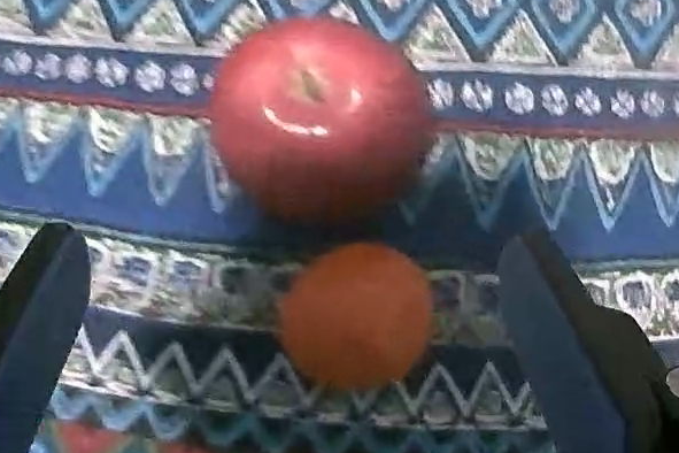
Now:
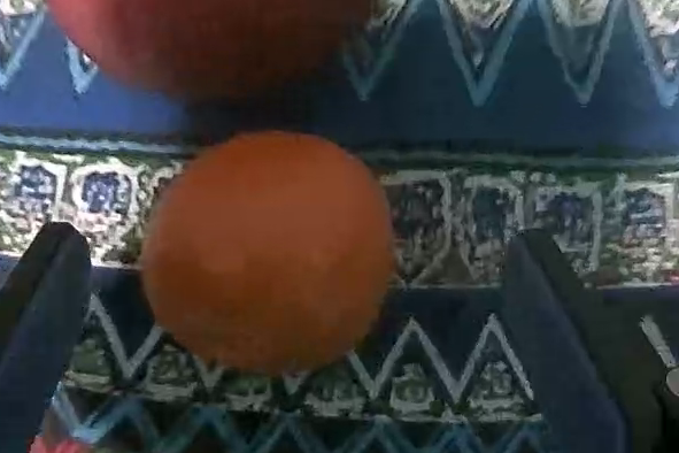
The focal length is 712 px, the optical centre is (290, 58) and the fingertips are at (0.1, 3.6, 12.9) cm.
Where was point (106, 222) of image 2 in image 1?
[237, 300]
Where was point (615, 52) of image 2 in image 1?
[574, 195]
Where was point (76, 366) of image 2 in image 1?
[212, 395]
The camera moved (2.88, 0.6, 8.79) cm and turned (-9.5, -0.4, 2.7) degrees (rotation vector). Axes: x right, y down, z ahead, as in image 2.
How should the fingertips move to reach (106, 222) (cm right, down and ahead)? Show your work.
Same point in image 1: (237, 300)
Lens distortion: small
Corrected for the turn = (237, 300) rotated by (9.5, 0.4, -2.7) degrees = (252, 176)
Shift in x = 252 − 106 = 146 px
Pixels from centre = 252 − 290 = -38 px
Depth = (focal length × move right − pixels from centre × move ahead) / shift = (712 × 2.88 − (-38) × 8.79) / 146 = (2050.56 − (-334.02)) / 146 = 2384.58 / 146 = 16.3 cm
Right of the camera ≈ -4.4 cm
Down from the camera ≈ 3.9 cm
From the fingertips = (right, down, depth) − fingertips = (-4.4, 3.9, 16.3) − (0.1, 3.6, 12.9) = (-4.5, 0.3, 3.4) cm
Would the fingertips close on that exact spot? no
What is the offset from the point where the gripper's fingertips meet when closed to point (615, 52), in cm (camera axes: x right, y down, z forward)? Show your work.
Same point in image 1: (574, 195)
Lens distortion: too large to triangulate
Estimated depth ≈ 15.7 cm
Right of the camera ≈ 7.8 cm
Down from the camera ≈ -0.2 cm
From the fingertips = (right, down, depth) − fingertips = (7.8, -0.2, 15.7) − (0.1, 3.6, 12.9) = (7.7, -3.8, 2.8) cm
Would the fingertips close on that exact spot? no
